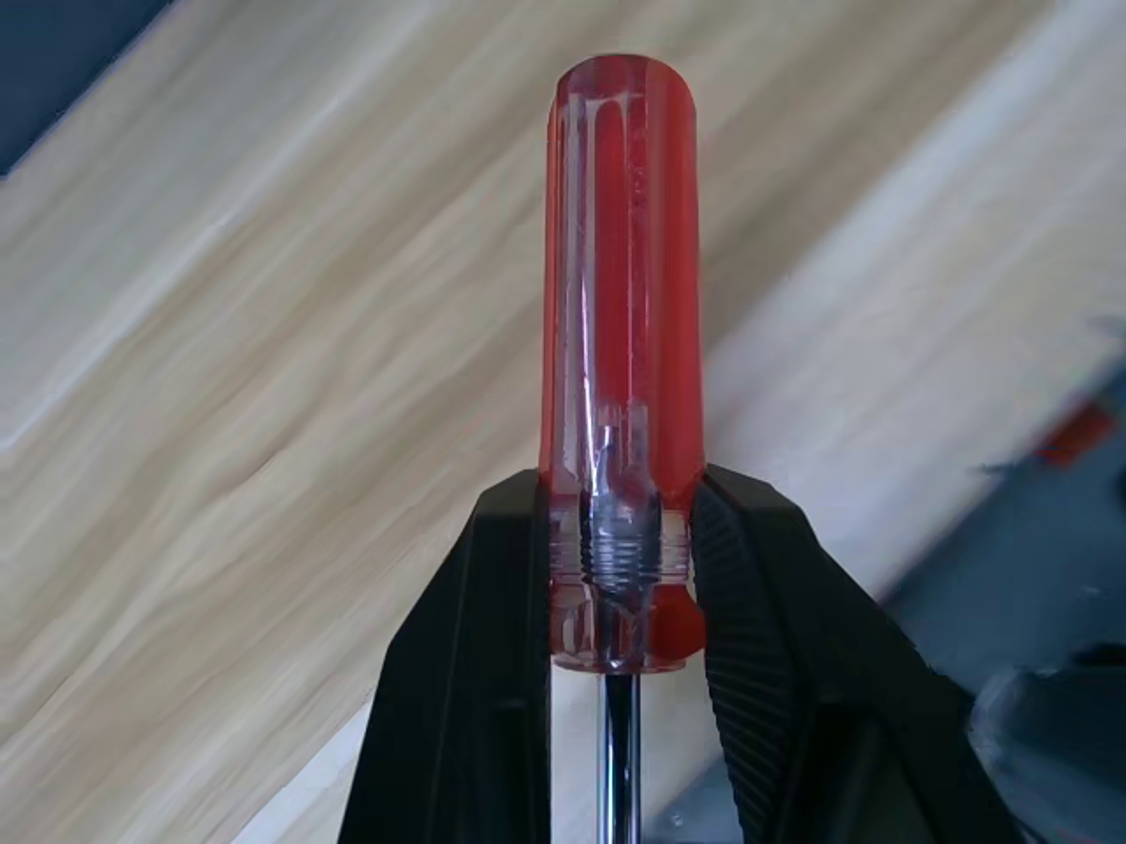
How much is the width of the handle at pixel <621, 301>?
2.3 centimeters
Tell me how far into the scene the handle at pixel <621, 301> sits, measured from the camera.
10.0 centimeters
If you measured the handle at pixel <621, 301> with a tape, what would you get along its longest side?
9.0 centimeters
